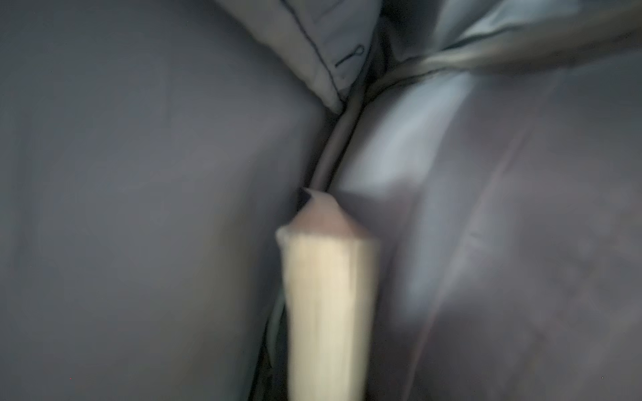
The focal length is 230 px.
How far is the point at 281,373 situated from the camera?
69mm

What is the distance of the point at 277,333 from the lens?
12.9cm

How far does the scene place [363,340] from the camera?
7.5 centimetres

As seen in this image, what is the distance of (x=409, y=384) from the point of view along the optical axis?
78mm
